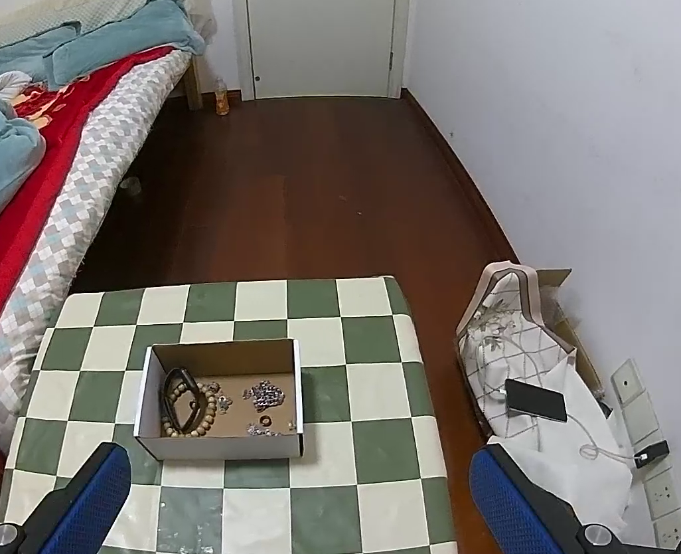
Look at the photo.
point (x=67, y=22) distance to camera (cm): 151
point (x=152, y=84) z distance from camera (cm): 126
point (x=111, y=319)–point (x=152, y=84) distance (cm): 109
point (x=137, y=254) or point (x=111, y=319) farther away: point (x=137, y=254)
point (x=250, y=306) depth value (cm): 58
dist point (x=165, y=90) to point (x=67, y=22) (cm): 104
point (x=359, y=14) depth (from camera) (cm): 191
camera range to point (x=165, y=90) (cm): 134
